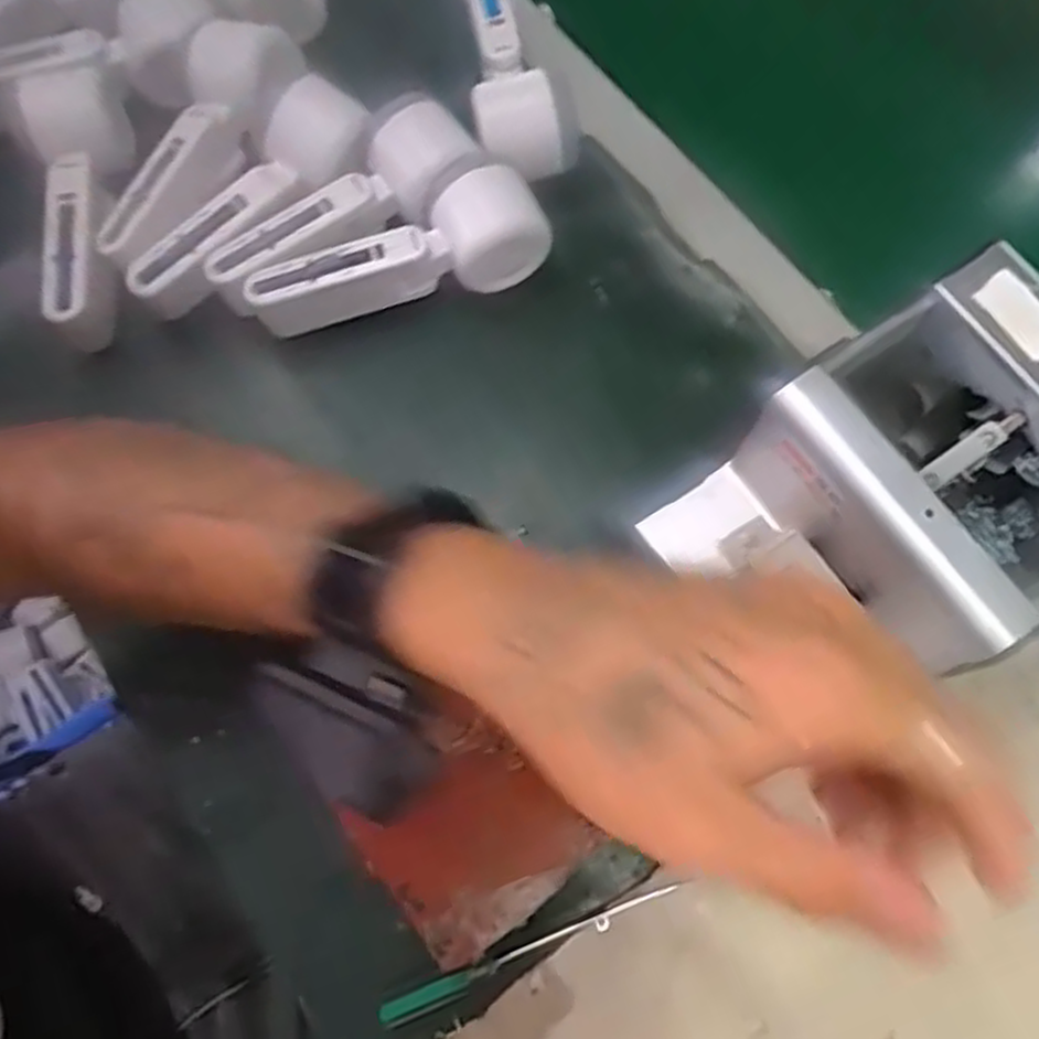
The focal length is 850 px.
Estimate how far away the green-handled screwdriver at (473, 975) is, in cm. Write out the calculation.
Edge pixels: (379, 1021), (681, 883)
True size parallel to the image plane ≈ 15.0 cm
Size in pixels = √((681 - 379)² + (1021 - 883)²) = 332 px
Distance from the camera = focal length × true size / size in pixels = 850 × 15.0 / 332 = 38.4 cm
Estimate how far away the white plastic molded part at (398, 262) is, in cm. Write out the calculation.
Edge pixels: (269, 331), (537, 204)
True size parallel to the image plane ≈ 16.6 cm
Size in pixels = √((537 - 269)² + (331 - 204)²) = 297 px
Distance from the camera = focal length × true size / size in pixels = 850 × 16.6 / 297 = 47.5 cm
